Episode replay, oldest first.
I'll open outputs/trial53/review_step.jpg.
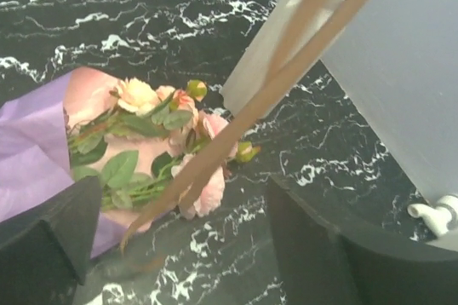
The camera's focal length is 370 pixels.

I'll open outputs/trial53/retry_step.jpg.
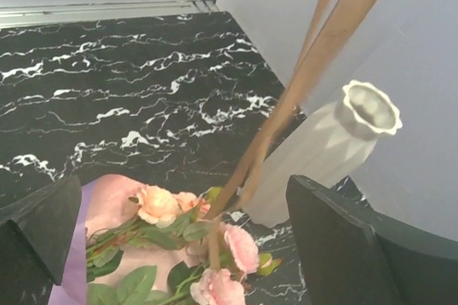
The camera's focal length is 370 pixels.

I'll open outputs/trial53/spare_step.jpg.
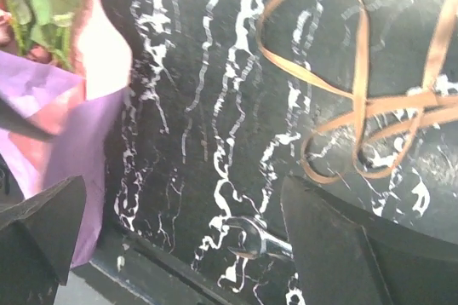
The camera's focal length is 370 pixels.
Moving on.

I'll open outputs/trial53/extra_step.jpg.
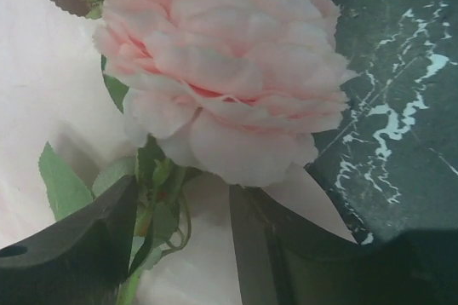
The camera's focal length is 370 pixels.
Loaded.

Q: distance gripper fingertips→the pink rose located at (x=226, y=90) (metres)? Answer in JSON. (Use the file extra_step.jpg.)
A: {"result_m": 0.063}
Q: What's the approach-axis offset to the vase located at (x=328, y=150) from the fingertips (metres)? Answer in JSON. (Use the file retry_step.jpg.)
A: {"result_m": 0.158}
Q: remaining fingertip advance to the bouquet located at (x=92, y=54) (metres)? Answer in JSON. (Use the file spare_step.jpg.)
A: {"result_m": 0.290}
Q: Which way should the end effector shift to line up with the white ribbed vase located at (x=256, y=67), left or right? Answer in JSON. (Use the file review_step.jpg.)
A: {"result": "right"}
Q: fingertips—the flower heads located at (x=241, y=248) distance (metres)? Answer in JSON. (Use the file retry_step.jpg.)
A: {"result_m": 0.312}
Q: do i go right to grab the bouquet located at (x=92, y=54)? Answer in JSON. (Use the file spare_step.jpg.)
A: {"result": false}
